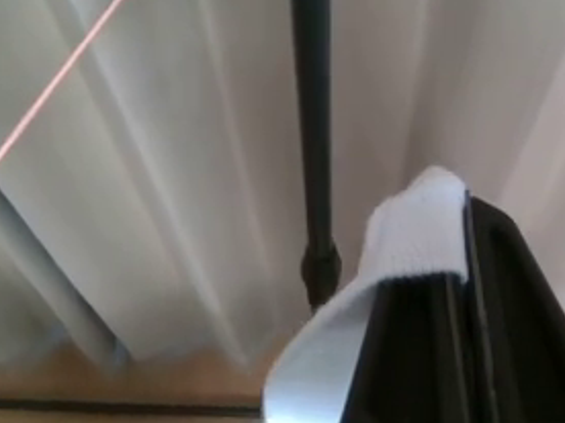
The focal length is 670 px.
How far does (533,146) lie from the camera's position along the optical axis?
68.8cm

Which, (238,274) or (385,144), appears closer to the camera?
(385,144)

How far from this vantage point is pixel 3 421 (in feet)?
4.47

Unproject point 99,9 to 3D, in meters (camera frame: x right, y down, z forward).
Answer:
(-0.146, -0.167, 0.592)

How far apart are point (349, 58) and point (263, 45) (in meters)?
0.08

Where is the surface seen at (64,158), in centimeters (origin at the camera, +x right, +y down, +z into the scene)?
(-24.8, -6.1, 83.9)

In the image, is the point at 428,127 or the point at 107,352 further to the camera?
the point at 107,352

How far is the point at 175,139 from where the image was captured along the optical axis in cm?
76.9

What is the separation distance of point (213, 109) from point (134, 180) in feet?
0.67

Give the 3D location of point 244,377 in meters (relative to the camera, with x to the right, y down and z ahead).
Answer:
(-0.070, 0.338, 1.372)

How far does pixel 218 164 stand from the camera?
85.6 cm

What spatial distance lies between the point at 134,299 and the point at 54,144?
16.06 inches

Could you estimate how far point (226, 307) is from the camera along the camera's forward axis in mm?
1104

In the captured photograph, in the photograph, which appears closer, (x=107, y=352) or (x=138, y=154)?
(x=138, y=154)

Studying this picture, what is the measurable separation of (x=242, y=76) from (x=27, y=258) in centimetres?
47.8

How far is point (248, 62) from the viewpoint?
68.9 cm

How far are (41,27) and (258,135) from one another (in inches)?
9.64

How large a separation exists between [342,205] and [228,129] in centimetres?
17.3

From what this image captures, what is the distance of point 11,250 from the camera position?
0.98 m

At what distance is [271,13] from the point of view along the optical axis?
601mm

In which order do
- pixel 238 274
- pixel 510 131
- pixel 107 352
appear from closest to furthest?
pixel 510 131, pixel 238 274, pixel 107 352

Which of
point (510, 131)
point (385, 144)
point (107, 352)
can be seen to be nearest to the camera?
point (510, 131)

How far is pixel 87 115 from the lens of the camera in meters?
0.81
